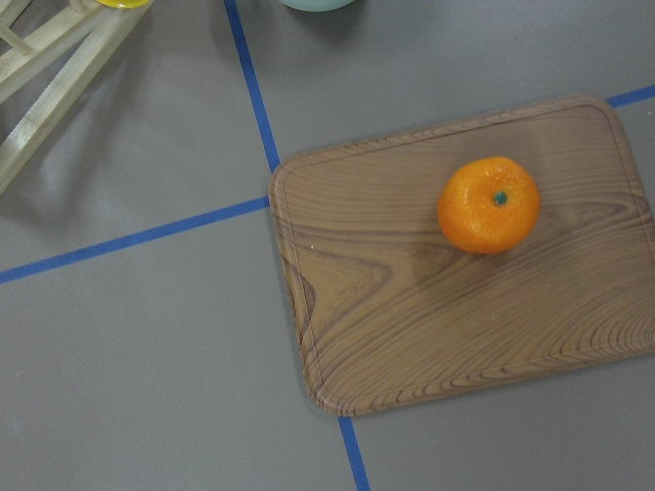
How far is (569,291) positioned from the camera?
1.204ft

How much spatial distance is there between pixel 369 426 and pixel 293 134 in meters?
0.249

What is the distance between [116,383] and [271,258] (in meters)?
0.160

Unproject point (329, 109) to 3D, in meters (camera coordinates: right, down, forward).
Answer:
(0.001, -0.121, 0.417)

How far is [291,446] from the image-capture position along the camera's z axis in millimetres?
369

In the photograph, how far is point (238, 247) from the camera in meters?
0.400

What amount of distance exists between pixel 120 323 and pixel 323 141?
22.9 cm

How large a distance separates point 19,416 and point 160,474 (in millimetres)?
125

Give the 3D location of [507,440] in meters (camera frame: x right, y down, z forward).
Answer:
(0.137, 0.147, 0.363)

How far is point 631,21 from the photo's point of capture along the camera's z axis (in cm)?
42.1

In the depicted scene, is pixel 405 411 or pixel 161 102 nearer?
pixel 405 411

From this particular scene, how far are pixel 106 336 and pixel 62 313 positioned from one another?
43mm

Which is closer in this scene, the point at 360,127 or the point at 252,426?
the point at 252,426

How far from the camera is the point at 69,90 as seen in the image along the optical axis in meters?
0.409

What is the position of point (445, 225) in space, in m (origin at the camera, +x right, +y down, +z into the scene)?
(0.089, -0.017, 0.358)

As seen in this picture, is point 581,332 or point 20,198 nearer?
point 581,332

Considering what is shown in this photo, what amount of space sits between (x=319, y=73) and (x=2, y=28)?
0.246 metres

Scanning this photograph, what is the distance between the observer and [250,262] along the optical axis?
15.64 inches

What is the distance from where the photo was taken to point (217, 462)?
369mm

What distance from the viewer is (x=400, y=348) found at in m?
0.370

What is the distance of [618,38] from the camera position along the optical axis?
419mm
